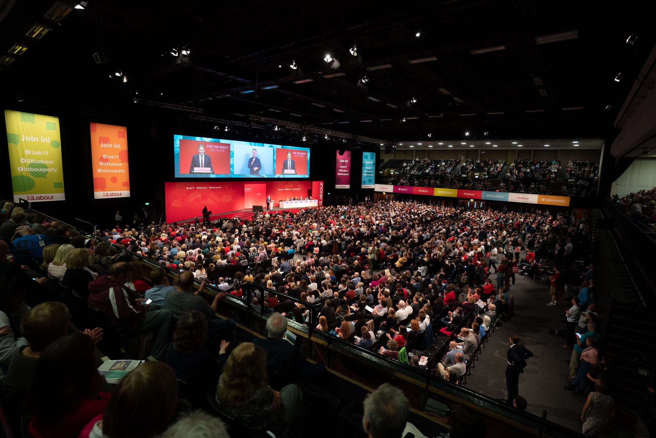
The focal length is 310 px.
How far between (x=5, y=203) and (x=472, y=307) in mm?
11071

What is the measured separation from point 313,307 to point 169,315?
1348mm

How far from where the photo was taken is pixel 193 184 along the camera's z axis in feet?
60.0

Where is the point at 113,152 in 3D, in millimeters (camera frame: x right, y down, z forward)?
(-9171, -2847, 13383)

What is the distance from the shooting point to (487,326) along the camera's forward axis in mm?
6258

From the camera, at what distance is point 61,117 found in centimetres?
1155

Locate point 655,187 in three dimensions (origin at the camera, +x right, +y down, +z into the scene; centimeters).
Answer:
(1836, -179, 1752)

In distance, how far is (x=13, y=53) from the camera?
208 inches

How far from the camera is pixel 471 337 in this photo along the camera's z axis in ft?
17.8

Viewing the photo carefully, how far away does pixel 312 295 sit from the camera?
6.86 m

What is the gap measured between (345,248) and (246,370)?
10.9 meters

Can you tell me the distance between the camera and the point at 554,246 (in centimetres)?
1369

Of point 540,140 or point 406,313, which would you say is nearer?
point 406,313

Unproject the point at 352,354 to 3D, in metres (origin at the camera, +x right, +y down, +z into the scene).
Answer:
(0.23, 1.26, 2.92)

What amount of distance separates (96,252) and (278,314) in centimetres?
257

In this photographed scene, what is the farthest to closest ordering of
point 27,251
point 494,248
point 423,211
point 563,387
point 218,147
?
point 423,211, point 218,147, point 494,248, point 563,387, point 27,251

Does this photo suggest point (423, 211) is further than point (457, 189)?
No

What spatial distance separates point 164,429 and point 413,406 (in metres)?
2.22

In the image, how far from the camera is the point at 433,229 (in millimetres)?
15758

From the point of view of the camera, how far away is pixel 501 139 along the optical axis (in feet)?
70.8

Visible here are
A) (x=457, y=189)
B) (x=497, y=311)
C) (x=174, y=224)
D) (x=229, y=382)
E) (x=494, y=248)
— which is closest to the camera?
(x=229, y=382)

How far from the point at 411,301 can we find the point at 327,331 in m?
2.65

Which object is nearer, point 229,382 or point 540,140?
point 229,382
